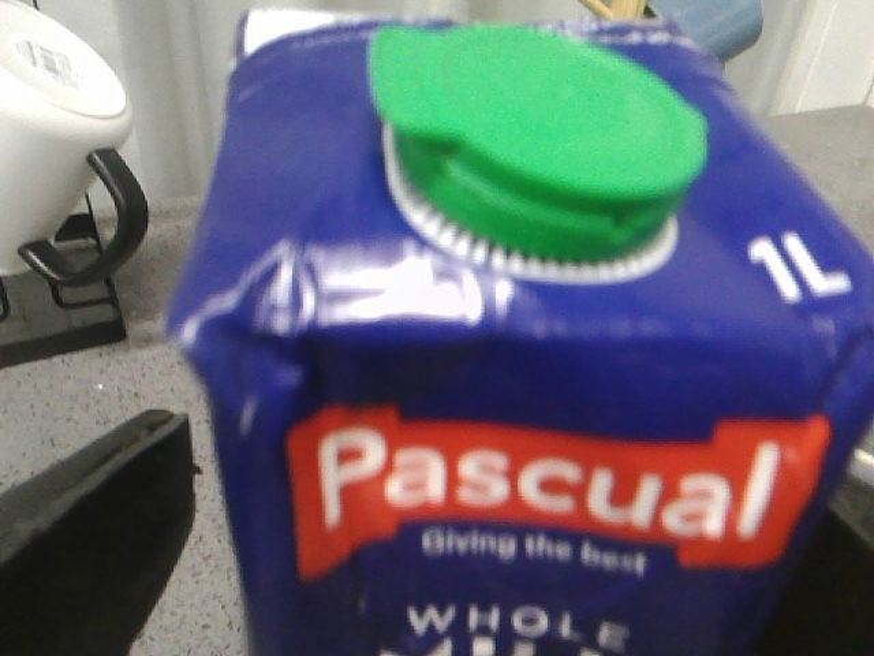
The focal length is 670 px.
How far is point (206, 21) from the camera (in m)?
0.458
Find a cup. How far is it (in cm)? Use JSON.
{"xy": [64, 110], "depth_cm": 26.2}
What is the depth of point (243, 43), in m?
0.082
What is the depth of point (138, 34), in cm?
43.6
